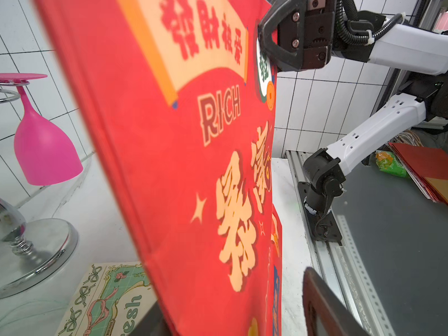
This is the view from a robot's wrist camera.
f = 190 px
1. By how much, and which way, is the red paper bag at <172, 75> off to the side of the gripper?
left: 1.8 centimeters
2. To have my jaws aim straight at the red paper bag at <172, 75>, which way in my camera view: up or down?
up
